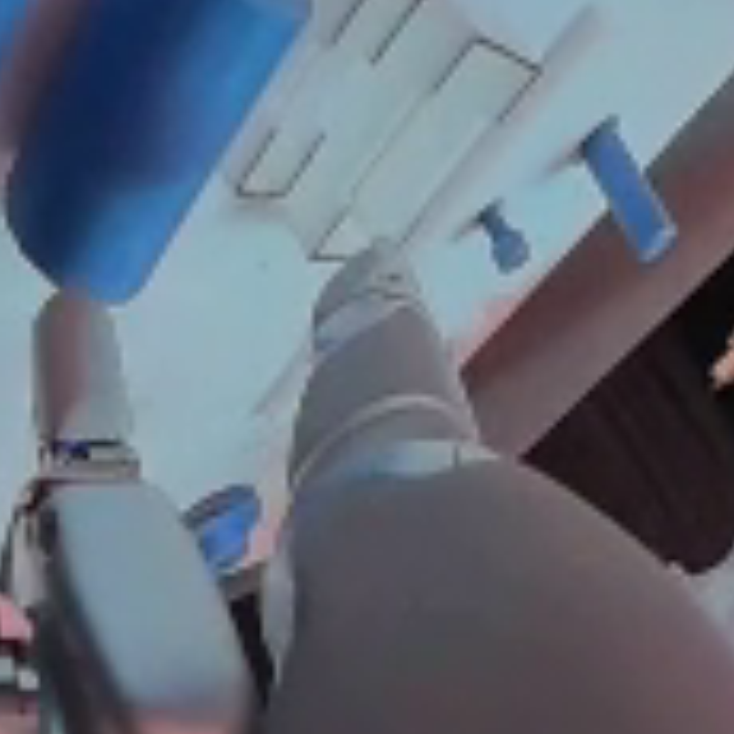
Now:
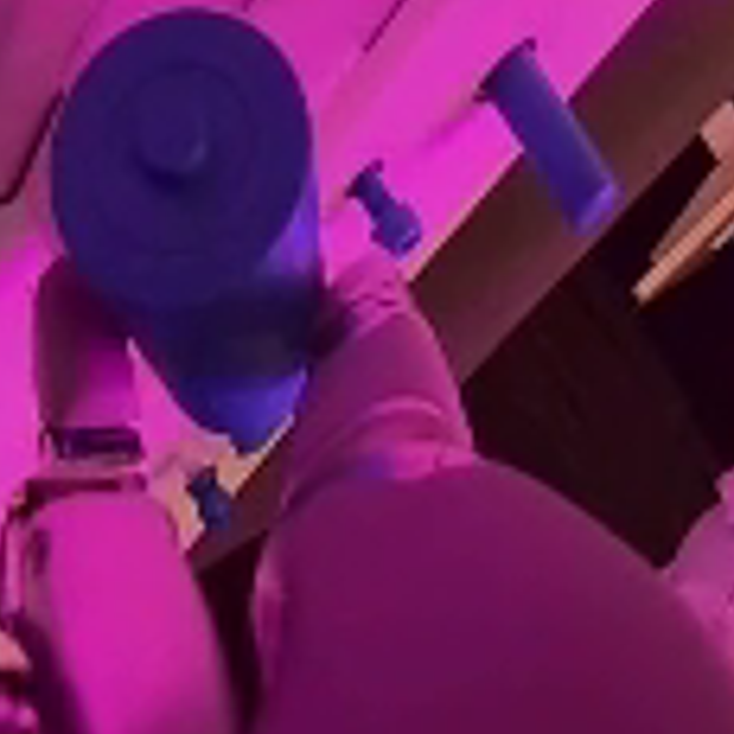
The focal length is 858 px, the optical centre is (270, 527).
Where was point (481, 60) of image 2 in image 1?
[577, 131]
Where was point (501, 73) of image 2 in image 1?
[591, 141]
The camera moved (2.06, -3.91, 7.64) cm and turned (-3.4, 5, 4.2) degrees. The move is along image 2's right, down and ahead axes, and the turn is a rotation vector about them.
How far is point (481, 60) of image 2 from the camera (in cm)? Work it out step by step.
Same point in image 1: (577, 131)
Lens distortion: too large to triangulate
Depth by eye: about 21.6 cm
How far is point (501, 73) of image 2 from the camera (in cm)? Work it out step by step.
Same point in image 1: (591, 141)
Lens distortion: too large to triangulate
Depth by eye: about 21.1 cm
